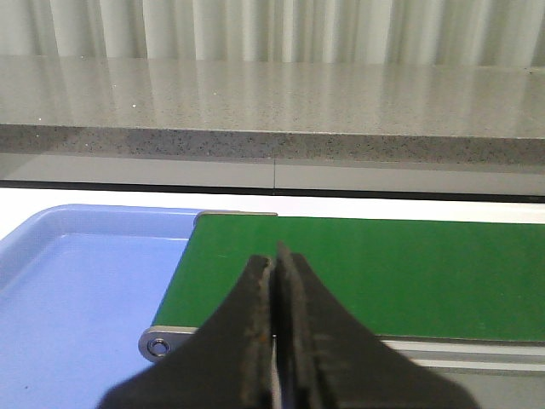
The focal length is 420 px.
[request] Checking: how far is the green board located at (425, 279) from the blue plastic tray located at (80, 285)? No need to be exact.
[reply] It comes to 32 cm.
